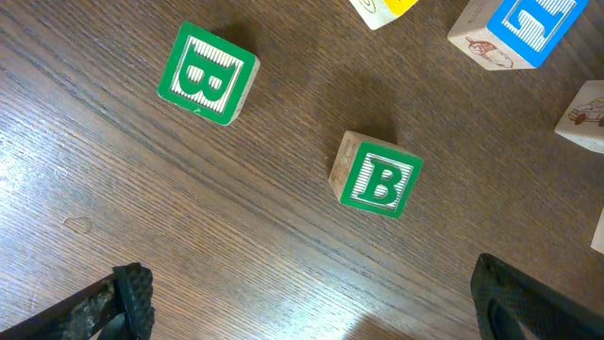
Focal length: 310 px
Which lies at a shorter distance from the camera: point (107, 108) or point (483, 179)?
point (107, 108)

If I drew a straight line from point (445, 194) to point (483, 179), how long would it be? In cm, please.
2.3 cm

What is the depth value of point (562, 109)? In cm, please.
16.4 cm

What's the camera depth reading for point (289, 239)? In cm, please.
17.3 cm

